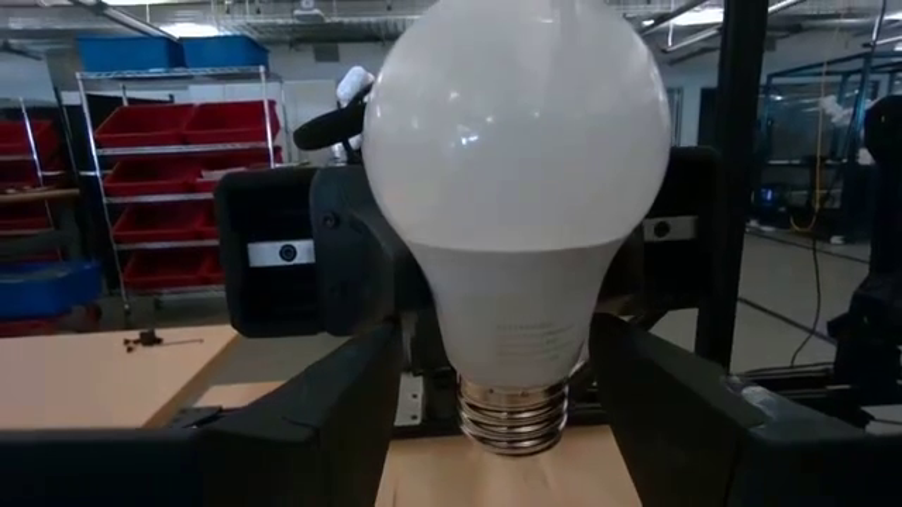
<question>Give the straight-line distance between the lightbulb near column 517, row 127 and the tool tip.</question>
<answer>about 54 mm</answer>
